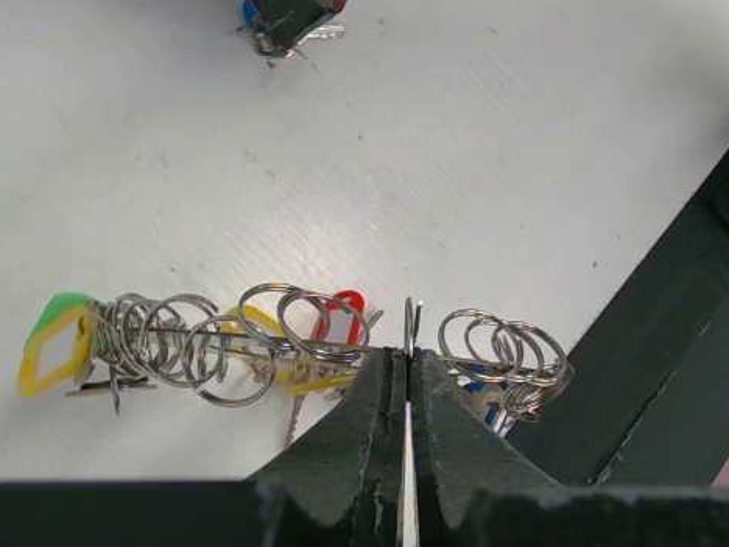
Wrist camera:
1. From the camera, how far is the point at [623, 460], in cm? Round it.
39 cm
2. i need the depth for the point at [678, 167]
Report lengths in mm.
438 mm
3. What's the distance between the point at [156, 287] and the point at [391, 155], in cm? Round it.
14 cm
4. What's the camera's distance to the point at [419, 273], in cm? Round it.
37 cm
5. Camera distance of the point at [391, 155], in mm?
380 mm
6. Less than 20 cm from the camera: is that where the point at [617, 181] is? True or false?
false
